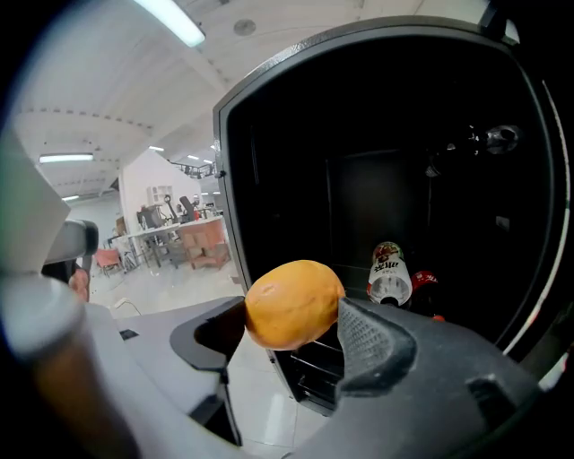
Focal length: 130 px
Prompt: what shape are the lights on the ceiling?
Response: long and thin

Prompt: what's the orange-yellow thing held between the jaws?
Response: it looks like a piece of fruit, maybe a mango or an orange.

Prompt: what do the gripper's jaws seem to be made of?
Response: they look like they're made of plastic or rubber.

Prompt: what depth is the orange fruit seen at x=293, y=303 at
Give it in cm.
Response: ~9.7 cm

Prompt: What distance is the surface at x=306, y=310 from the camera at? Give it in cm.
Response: ~9.7 cm

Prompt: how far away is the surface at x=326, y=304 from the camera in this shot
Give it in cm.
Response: ~10.2 cm

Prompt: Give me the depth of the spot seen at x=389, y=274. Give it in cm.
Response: ~19.4 cm

